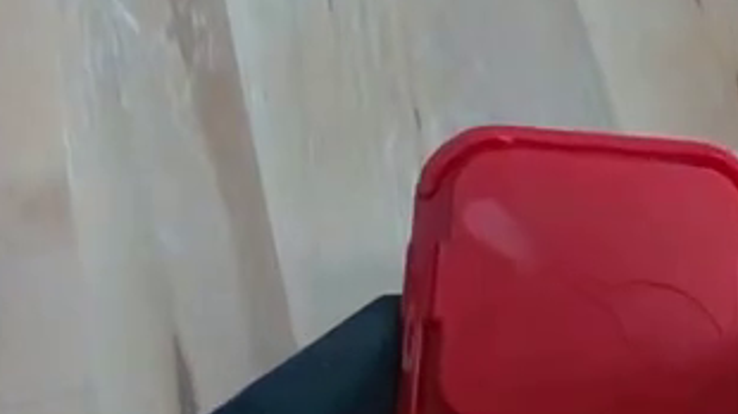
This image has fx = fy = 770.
[request] Roughly how far is pixel 686,274 from pixel 620,160 in the actual scene in millimetres?
[reply] Estimated: 17 mm.
[request] Roughly how far is pixel 443,374 from pixel 613,82 in the actual scene in millimetres?
[reply] Estimated: 120 mm.
[request] Roughly how far is pixel 60,91 from pixel 465,400 in the actual scene in millimetres?
[reply] Estimated: 152 mm.
